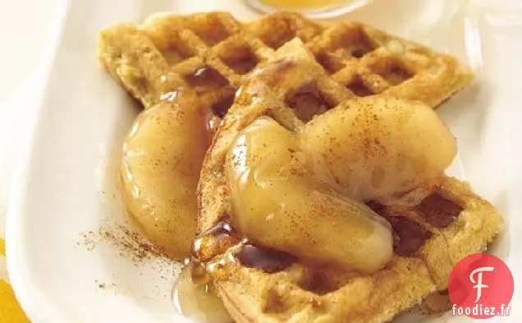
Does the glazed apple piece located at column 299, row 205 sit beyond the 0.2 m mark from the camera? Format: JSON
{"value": true}
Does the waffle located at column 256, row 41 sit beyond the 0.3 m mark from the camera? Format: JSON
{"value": true}
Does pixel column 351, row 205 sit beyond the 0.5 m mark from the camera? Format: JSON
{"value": false}
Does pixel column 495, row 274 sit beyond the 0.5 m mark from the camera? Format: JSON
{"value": false}
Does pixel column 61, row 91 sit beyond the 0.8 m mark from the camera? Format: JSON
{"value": false}
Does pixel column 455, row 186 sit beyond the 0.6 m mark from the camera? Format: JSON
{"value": false}
